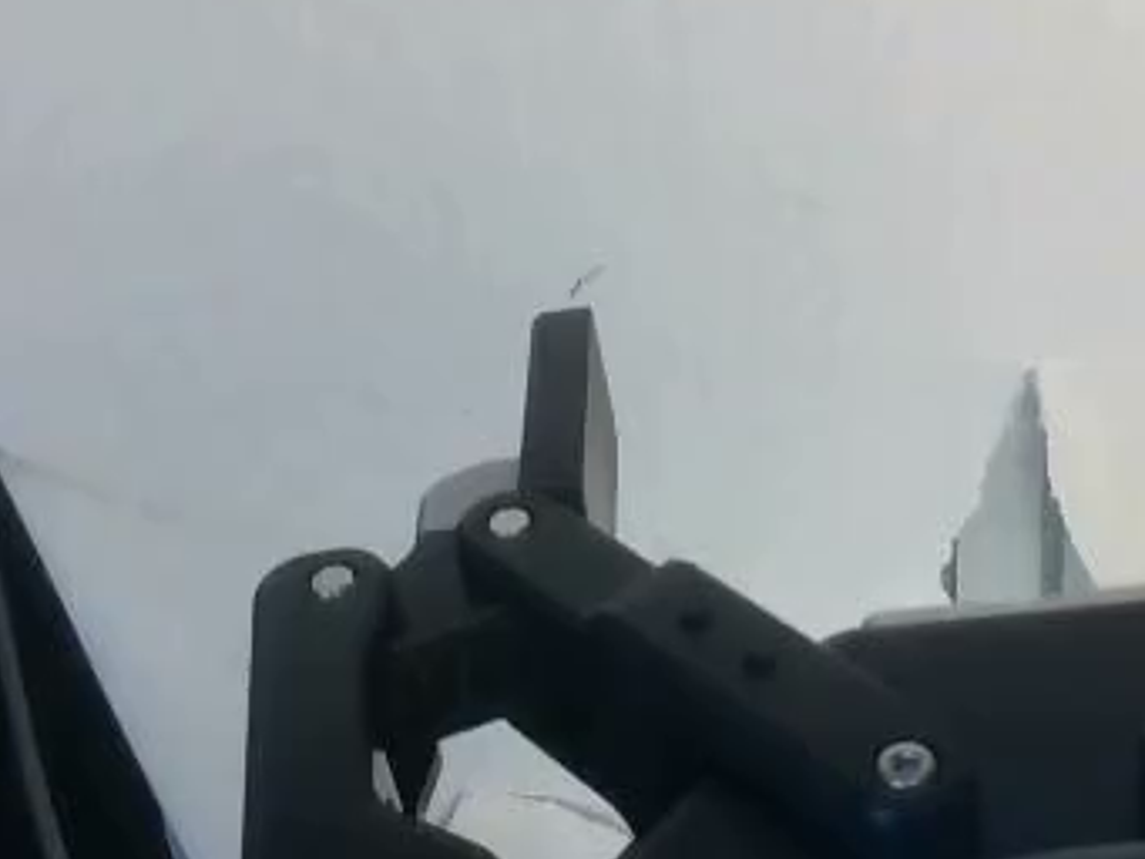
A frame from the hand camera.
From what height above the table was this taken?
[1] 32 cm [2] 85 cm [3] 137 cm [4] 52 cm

4

